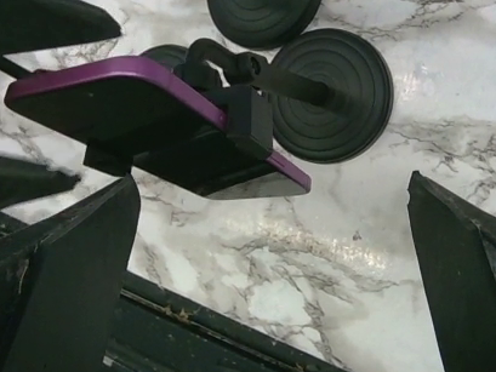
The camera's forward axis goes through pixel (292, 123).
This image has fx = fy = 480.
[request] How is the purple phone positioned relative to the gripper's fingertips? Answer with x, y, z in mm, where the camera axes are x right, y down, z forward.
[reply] (-54, -27, 21)
